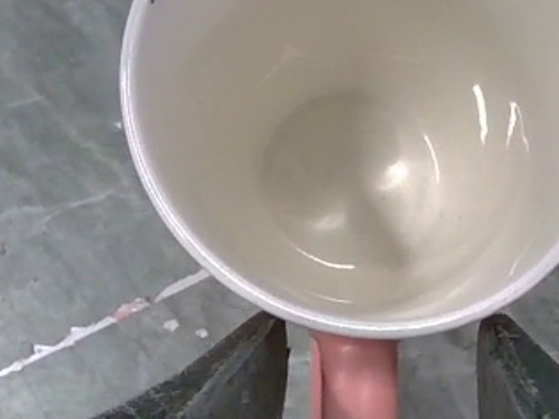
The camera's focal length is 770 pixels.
Using depth, how far is the point at (109, 242) from the point at (336, 141)? [centimetres]
=> 8.7 cm
What's the distance to the point at (336, 141) from the camera position? [centimetres]
=> 16.8 cm
depth from camera for the point at (167, 320)
[centimetres]
=> 22.4 cm
